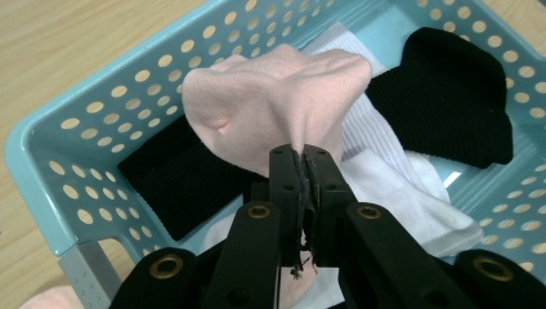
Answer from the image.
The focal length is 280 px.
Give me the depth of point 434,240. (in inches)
about 7.0 inches
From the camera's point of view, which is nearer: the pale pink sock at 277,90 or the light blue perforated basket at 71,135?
the pale pink sock
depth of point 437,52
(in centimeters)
about 21.7 centimeters
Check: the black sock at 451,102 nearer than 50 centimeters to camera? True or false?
true
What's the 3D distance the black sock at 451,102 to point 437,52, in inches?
about 1.8 inches
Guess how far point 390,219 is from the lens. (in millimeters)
about 69 millimeters
